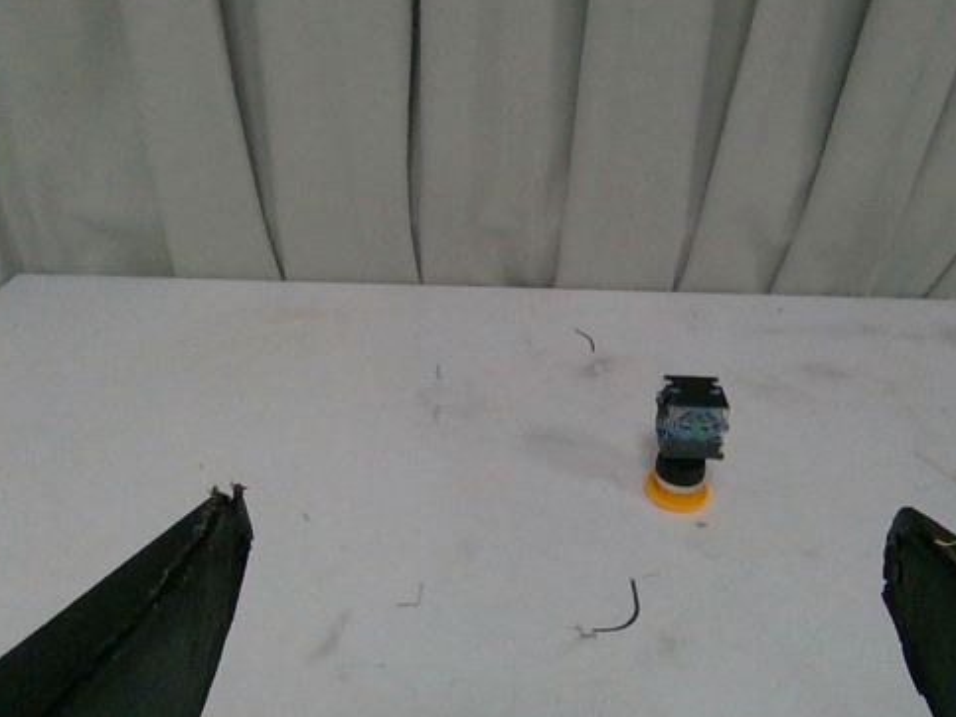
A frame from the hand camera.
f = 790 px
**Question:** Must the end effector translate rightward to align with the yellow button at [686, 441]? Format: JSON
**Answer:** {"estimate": true}

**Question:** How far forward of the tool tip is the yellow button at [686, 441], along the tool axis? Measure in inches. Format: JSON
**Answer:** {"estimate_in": 10.9}

